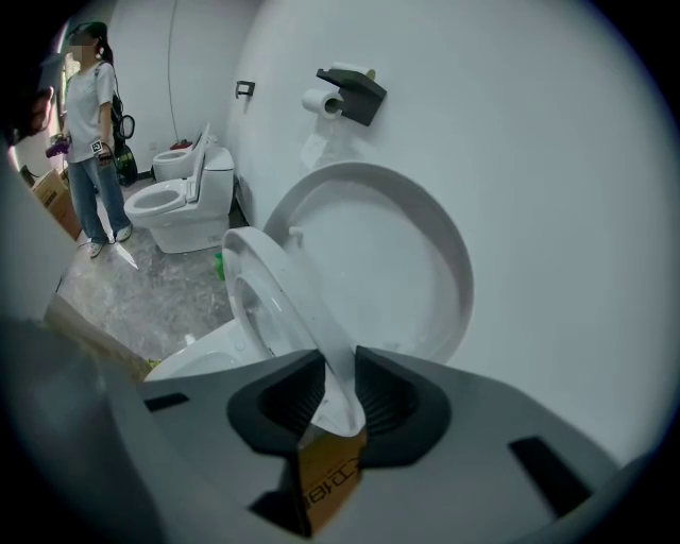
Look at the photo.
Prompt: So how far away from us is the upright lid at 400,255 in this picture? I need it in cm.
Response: 17.8 cm

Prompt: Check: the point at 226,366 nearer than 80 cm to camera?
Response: yep

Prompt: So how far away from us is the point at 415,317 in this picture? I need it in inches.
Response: 7.1 in

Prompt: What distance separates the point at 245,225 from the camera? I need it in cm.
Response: 125.6 cm

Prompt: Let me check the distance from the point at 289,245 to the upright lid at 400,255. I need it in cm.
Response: 20.1 cm

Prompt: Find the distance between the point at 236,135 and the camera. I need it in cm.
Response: 100.6 cm

